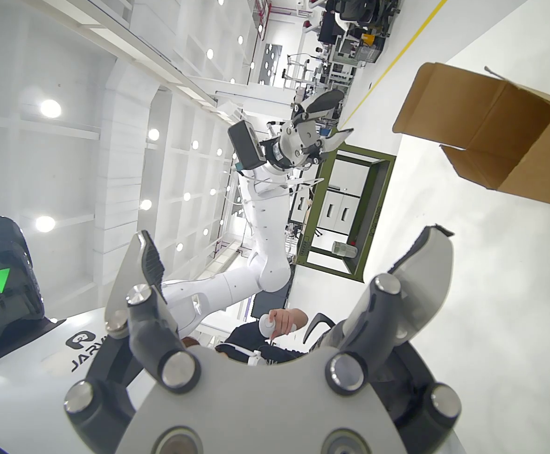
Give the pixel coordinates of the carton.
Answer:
[500, 138]

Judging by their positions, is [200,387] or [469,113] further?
[469,113]

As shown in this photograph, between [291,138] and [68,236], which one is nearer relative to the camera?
[291,138]

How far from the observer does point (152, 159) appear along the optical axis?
4342mm

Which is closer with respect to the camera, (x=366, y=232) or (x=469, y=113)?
(x=469, y=113)

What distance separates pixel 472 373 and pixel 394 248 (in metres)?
0.325

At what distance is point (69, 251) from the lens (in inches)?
140.19

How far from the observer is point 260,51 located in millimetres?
5931

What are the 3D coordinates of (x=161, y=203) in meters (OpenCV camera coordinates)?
(-2.506, -0.507, 4.782)

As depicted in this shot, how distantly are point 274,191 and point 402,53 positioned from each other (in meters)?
3.142

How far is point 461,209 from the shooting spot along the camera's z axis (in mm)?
359

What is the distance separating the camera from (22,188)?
274.2cm

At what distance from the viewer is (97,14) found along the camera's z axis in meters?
2.348

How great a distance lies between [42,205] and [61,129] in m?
1.149

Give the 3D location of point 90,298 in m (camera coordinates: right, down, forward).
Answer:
(-3.495, 1.346, 4.053)

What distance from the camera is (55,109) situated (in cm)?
278.1

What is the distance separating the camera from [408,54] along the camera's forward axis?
2257 mm

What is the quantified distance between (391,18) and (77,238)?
6.184 m
